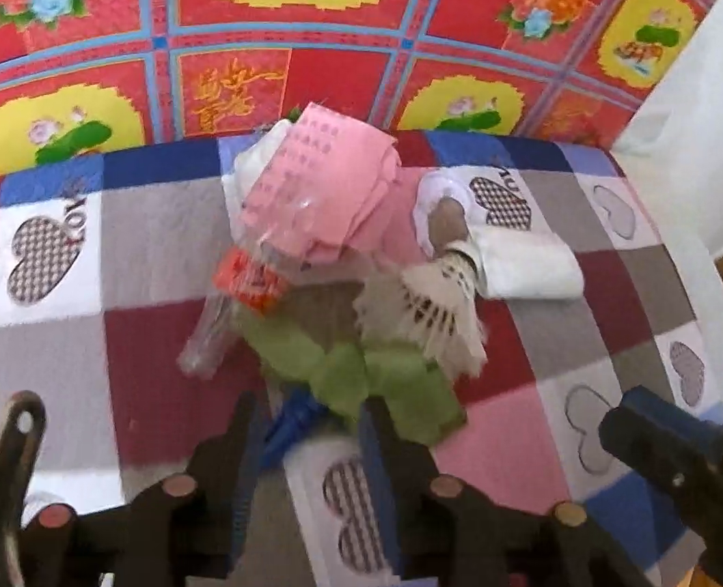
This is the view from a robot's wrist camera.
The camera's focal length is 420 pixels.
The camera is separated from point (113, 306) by 182 millimeters.
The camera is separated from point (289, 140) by 203 millimeters.
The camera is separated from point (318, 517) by 165 millimeters.
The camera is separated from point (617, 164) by 365 millimeters.
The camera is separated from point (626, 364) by 251 millimeters.
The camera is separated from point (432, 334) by 179 millimeters.
